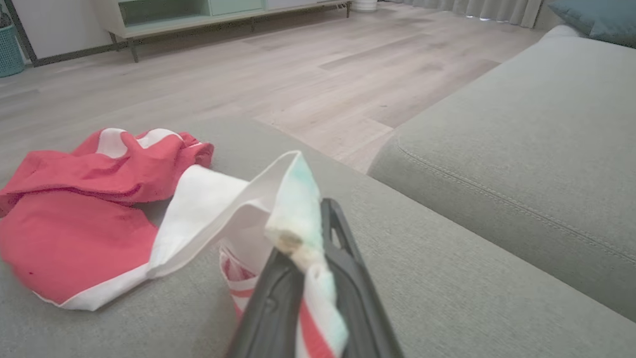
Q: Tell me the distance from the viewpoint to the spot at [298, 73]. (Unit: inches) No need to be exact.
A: 67 inches
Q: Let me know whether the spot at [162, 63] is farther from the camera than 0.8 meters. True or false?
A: true
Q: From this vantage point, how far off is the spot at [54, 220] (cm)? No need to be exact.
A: 26 centimeters
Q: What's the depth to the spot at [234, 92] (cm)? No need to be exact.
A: 149 centimeters
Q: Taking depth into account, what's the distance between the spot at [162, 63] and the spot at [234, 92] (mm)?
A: 636 millimeters
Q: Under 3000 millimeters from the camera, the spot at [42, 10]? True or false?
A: true
